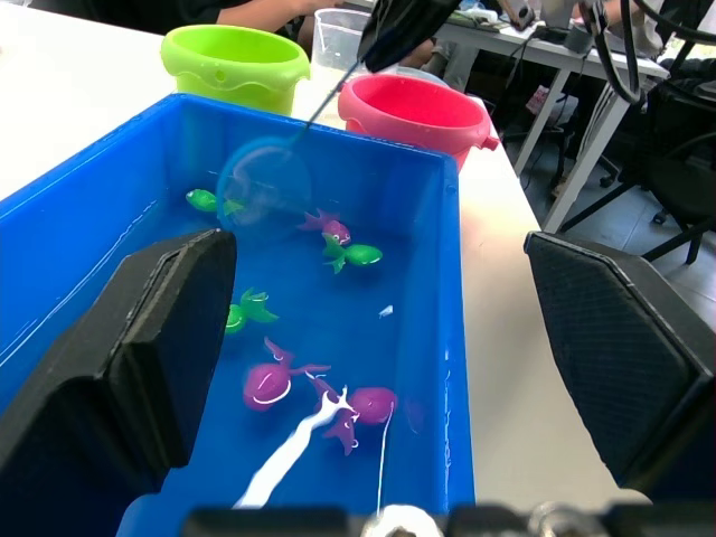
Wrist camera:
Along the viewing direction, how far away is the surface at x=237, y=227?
0.283 m
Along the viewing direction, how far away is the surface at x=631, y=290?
0.067 m
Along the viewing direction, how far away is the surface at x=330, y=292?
0.259 m
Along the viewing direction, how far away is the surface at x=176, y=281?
0.066 m
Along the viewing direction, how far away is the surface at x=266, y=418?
0.186 m
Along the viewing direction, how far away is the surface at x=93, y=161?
0.211 m
